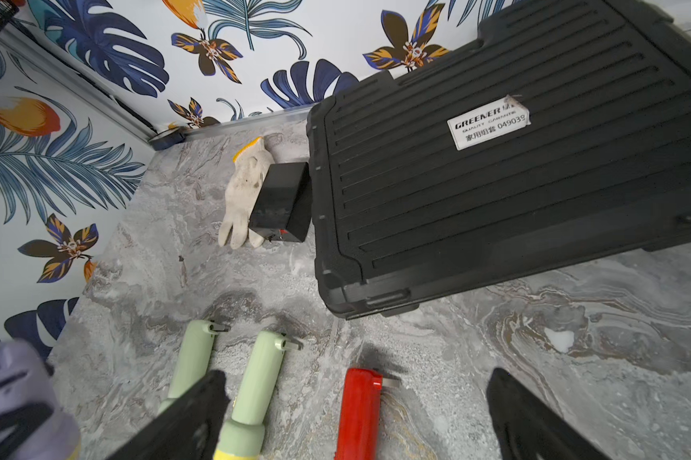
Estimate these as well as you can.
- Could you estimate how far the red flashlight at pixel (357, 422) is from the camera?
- 0.243 m
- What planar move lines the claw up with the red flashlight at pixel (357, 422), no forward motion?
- left by 0.002 m; down by 0.165 m
